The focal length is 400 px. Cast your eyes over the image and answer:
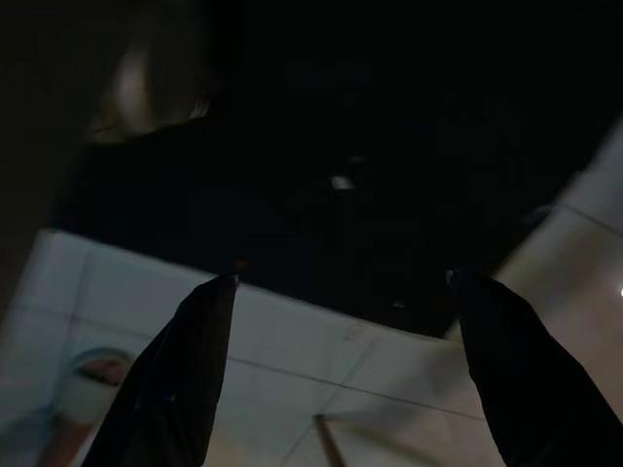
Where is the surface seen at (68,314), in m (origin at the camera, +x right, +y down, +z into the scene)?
(-0.506, 0.179, 0.817)

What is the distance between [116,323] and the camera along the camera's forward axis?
832mm

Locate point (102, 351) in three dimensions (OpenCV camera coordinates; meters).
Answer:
(-0.454, 0.267, 0.853)

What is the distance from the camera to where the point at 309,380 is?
36.21 inches

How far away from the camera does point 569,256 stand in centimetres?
83.3

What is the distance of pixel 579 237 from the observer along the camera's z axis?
0.82 m

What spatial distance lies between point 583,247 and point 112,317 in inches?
39.49

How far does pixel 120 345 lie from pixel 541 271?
3.020ft

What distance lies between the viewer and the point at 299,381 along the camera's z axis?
916mm

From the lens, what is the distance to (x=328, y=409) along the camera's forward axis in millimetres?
1000

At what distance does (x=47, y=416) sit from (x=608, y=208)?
1.30 metres

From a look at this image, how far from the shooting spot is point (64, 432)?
0.90 meters

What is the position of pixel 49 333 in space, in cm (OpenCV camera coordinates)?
(-55.4, 22.0, 82.9)

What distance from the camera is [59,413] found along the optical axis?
0.90 m

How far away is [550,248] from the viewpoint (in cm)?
81.8

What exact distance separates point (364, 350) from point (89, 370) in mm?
612
